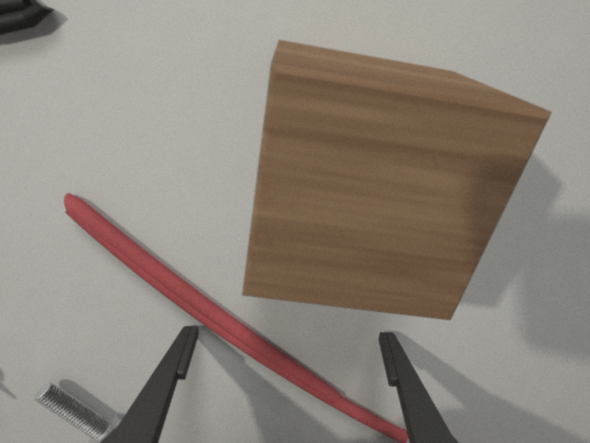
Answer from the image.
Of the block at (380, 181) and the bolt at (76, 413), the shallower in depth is the block.
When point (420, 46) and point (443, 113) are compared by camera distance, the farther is point (420, 46).
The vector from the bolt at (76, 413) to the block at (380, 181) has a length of six inches.
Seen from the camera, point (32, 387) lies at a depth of six inches.
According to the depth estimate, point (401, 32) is four inches from the camera.
